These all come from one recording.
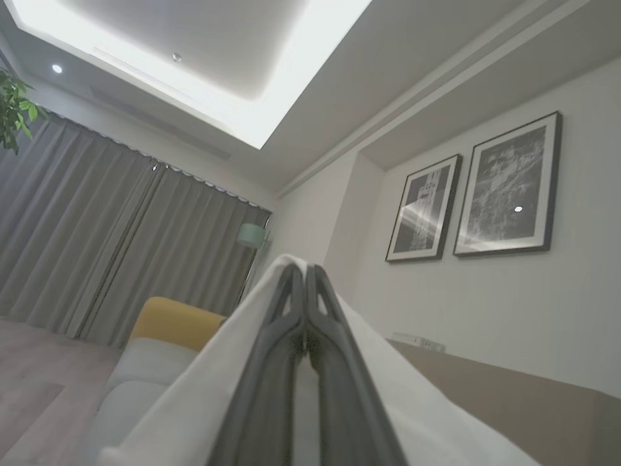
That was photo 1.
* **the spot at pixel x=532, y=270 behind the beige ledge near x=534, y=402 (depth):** 0.41 metres
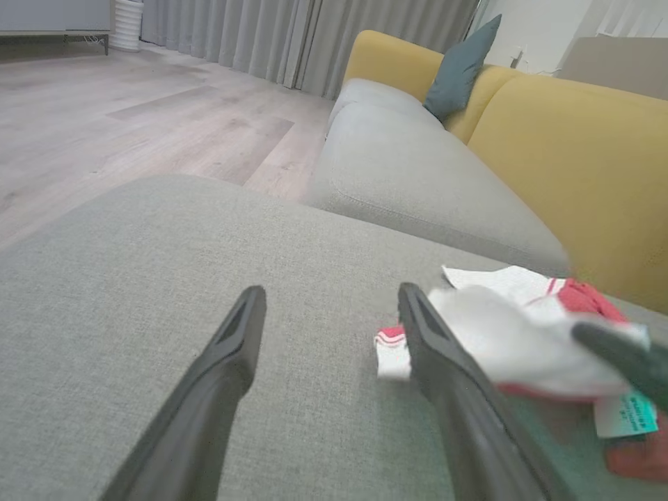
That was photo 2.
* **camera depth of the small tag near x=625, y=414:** 0.22 metres
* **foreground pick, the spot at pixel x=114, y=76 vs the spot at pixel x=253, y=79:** the spot at pixel x=114, y=76
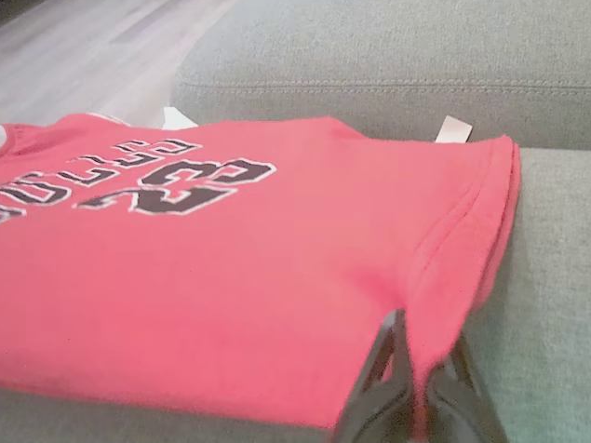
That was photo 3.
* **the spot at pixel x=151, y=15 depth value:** 1.94 metres
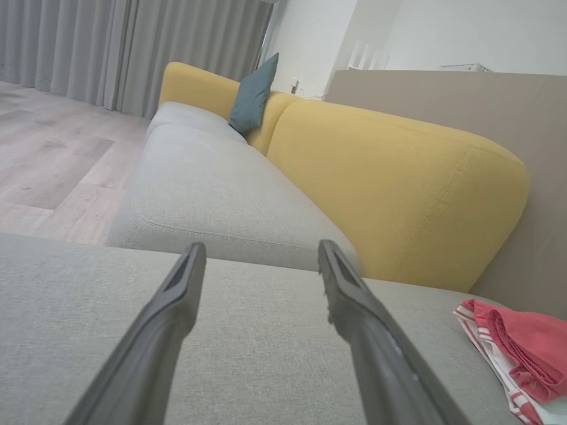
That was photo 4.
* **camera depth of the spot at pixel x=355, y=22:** 1.73 metres
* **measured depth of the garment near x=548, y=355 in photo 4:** 0.33 metres
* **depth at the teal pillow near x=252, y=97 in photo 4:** 1.77 metres
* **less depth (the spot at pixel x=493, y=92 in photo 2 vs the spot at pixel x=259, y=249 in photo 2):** the spot at pixel x=259, y=249 in photo 2
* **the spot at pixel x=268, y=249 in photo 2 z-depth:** 0.34 metres
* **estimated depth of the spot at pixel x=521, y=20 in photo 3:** 0.40 metres
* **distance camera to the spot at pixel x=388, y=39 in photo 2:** 2.56 metres
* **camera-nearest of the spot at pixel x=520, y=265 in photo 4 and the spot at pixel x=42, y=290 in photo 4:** the spot at pixel x=42, y=290 in photo 4
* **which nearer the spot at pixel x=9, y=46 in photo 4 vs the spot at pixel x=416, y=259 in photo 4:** the spot at pixel x=416, y=259 in photo 4
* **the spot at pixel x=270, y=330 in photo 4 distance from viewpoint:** 0.29 metres
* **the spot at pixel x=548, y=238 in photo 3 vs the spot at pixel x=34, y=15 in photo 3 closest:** the spot at pixel x=548, y=238 in photo 3
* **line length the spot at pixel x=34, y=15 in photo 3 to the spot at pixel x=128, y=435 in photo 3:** 2.56 metres
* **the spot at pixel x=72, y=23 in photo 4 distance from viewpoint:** 2.69 metres
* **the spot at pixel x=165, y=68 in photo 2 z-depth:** 2.63 metres
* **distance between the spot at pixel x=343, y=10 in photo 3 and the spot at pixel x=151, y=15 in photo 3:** 1.64 metres
